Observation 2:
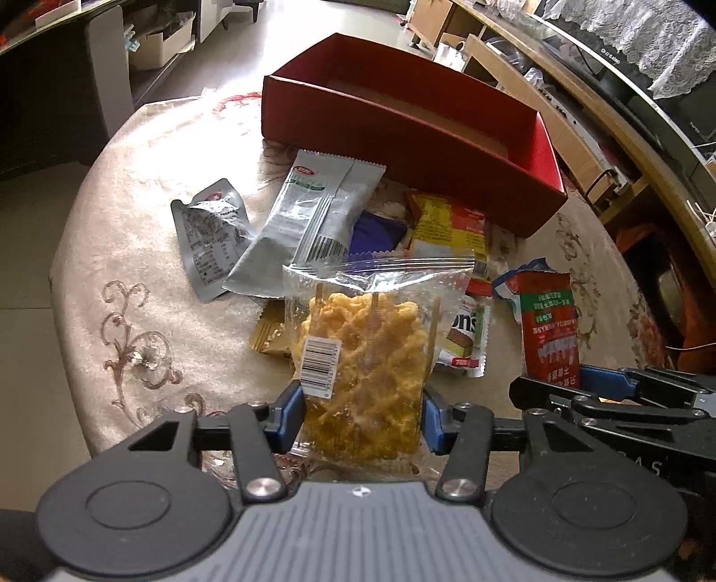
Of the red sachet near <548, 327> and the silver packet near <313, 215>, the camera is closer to the red sachet.
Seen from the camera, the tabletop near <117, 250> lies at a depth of 7.7 in.
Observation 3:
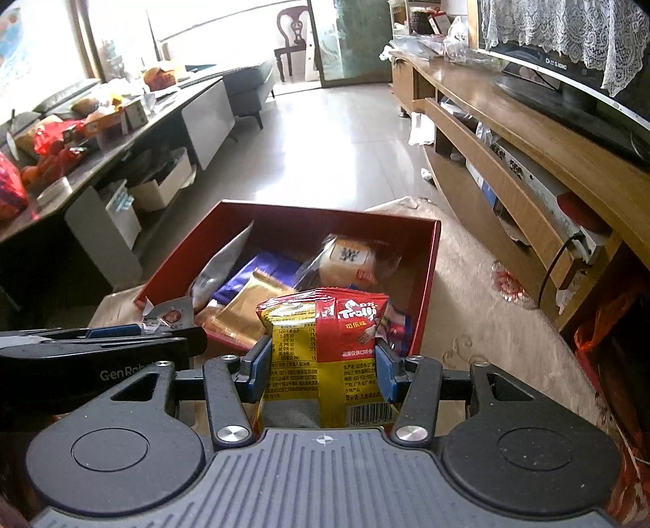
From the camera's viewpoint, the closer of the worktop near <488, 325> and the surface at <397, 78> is the worktop near <488, 325>.
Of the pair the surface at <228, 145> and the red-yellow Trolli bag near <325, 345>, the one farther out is the surface at <228, 145>.
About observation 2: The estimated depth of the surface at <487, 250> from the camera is 11.0 in.
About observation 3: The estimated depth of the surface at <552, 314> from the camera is 16.6 in.
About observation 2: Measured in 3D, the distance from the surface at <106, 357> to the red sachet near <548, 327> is 10.4 in.
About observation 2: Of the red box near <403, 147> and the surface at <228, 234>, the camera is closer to the surface at <228, 234>.
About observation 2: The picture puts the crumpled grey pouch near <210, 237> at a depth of 8.0 in.
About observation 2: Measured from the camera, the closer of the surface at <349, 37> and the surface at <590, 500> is the surface at <590, 500>.
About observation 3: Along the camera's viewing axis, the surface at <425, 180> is 38.6 in out.
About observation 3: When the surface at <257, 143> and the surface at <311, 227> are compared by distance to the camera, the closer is the surface at <311, 227>.
